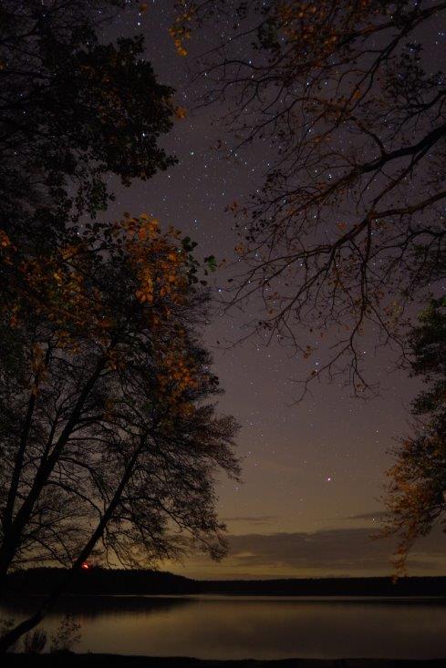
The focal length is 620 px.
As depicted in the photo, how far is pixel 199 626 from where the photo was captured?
63855mm

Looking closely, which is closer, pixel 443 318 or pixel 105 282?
pixel 105 282

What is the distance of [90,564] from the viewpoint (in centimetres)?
1405

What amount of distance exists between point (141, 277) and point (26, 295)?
144 centimetres

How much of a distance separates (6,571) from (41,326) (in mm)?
5228

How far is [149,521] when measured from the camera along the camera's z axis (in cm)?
1434

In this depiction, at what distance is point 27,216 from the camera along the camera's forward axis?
29.0 ft

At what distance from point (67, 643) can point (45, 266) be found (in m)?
13.5

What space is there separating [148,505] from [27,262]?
854 cm

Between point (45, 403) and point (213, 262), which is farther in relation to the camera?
point (45, 403)

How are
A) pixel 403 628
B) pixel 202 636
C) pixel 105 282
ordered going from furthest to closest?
pixel 403 628 → pixel 202 636 → pixel 105 282

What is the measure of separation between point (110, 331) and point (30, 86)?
3452 mm

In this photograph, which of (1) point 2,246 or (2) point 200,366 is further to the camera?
(2) point 200,366

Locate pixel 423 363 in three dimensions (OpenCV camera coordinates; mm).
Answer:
(4969, 723, 15329)

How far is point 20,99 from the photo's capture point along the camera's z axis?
7.64 meters

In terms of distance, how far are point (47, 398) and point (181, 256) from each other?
7.11 metres

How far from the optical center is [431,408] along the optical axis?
15970 mm

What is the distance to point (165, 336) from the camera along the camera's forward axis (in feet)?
33.7

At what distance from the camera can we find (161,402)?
9117mm

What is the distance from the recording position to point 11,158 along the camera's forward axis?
8790 millimetres

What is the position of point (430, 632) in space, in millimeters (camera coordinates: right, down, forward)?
(18530, 26782, 55347)

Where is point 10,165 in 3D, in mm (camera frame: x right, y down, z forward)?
(-3087, -2450, 8954)

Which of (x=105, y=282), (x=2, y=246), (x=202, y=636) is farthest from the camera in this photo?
(x=202, y=636)
